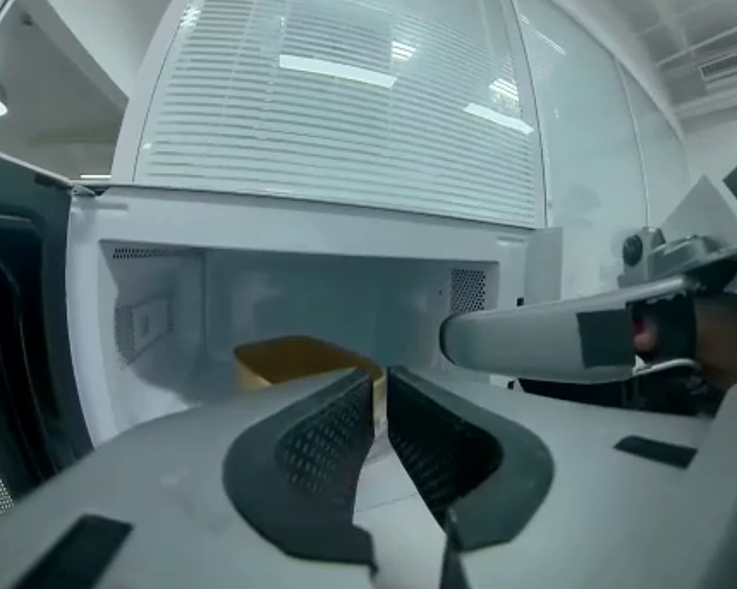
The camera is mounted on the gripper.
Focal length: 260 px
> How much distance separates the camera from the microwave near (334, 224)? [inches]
6
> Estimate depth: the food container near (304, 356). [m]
0.34
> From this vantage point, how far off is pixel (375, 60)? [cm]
48
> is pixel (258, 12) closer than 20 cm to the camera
No.
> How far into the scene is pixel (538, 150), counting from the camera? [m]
0.67
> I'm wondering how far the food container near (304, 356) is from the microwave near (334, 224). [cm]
24
